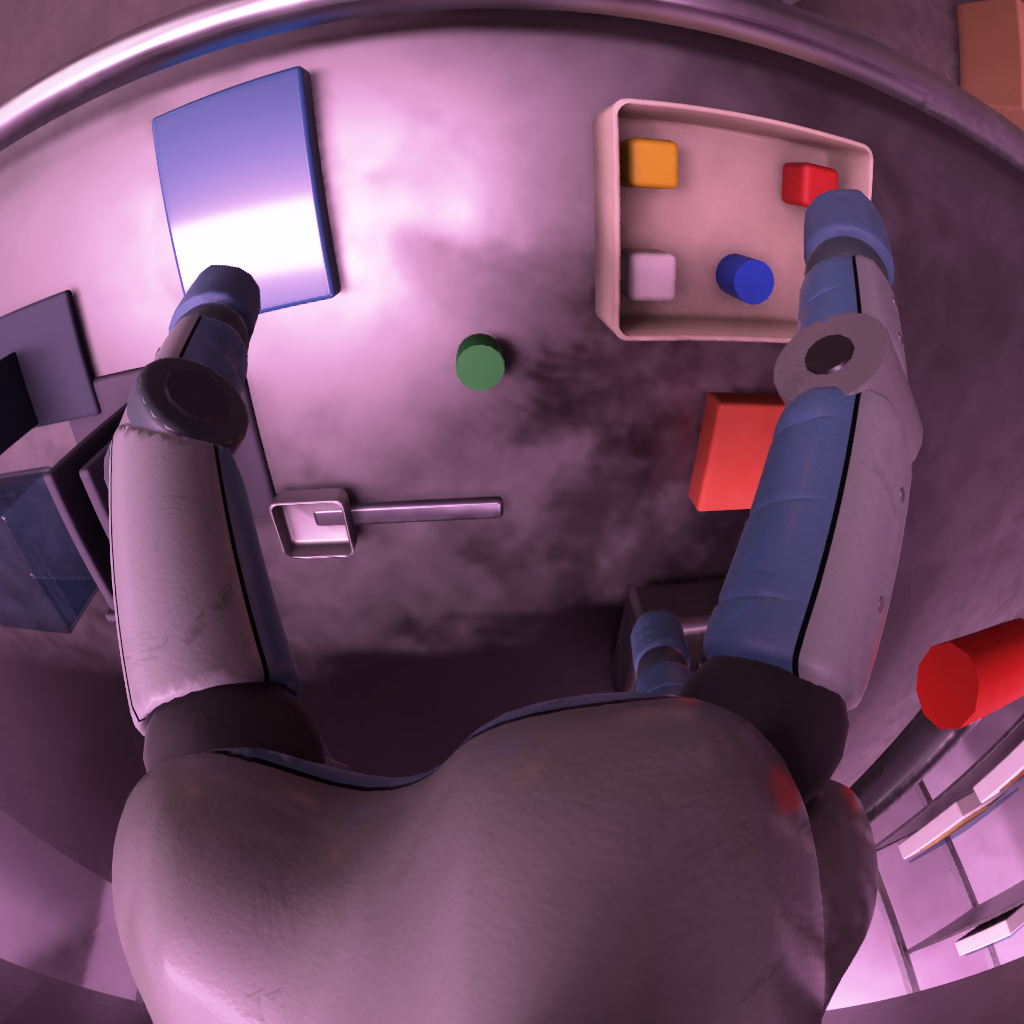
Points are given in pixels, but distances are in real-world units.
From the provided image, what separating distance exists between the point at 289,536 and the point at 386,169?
24.3 cm

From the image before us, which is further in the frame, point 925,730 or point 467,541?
point 467,541

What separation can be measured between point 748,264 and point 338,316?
0.744 ft

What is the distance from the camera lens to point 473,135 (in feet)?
0.693

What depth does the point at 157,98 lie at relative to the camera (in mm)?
168

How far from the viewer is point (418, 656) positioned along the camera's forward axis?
426mm

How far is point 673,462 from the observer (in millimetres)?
333

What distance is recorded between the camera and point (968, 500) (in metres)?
0.379

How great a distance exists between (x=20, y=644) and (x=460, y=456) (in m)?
0.612

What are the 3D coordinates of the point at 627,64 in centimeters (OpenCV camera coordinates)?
(6.0, -23.3, 19.0)

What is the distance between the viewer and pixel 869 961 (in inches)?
60.03

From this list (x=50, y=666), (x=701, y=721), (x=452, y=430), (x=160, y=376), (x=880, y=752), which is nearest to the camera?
(x=701, y=721)

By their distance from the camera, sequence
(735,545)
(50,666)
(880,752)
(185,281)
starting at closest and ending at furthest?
(185,281) → (735,545) → (50,666) → (880,752)

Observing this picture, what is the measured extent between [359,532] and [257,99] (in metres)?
0.280

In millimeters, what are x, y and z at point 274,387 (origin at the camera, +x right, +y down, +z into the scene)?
(-144, -75, 281)

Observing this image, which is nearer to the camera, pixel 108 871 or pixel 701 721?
pixel 701 721

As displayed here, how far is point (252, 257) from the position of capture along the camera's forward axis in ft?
0.722

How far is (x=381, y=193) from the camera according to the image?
0.738ft

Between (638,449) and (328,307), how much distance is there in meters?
0.210

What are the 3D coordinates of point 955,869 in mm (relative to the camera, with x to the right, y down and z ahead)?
(2345, 1890, 1482)

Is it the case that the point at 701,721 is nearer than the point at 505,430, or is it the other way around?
the point at 701,721

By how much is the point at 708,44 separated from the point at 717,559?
1.189 ft

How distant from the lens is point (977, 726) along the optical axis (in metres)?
1.996
